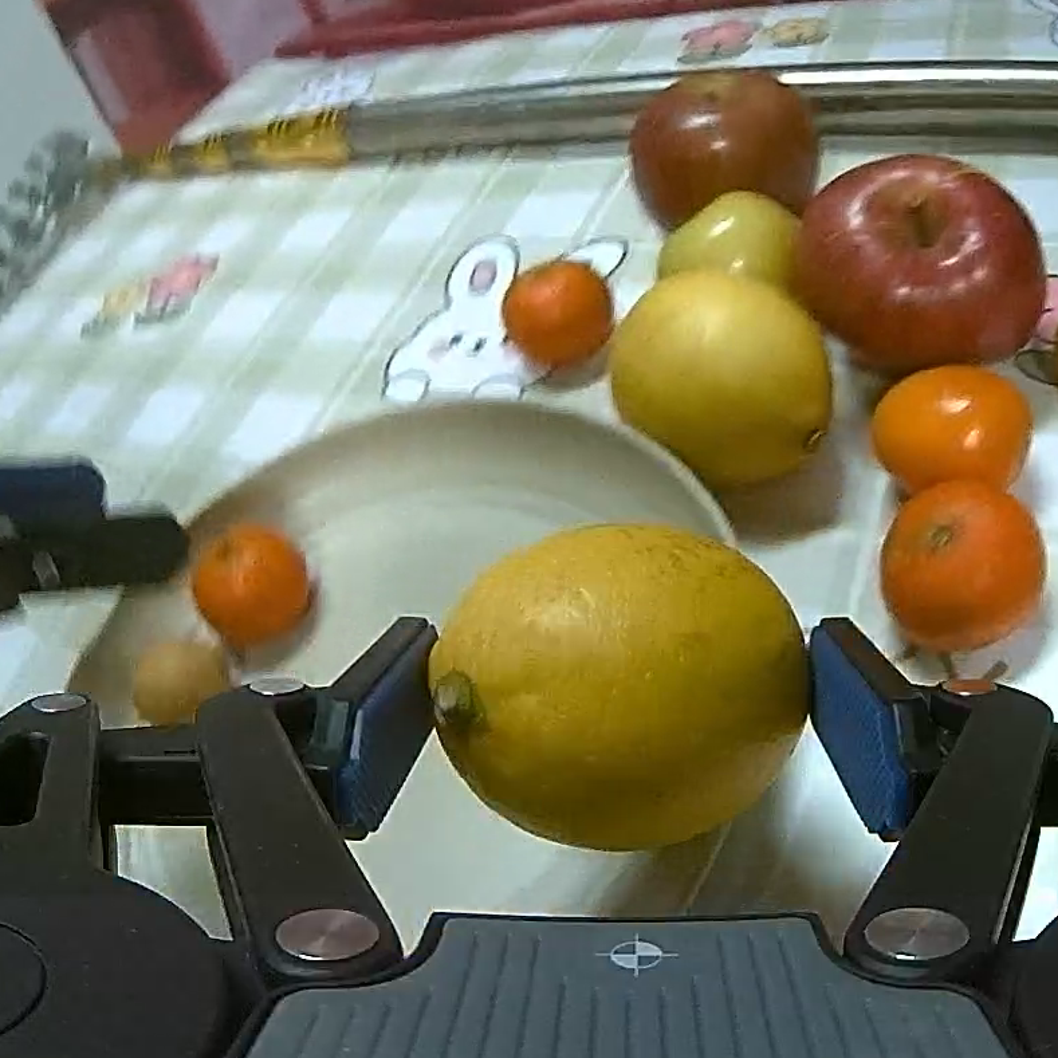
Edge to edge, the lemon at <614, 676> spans 5.2 cm.
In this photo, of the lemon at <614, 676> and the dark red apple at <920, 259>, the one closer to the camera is the lemon.
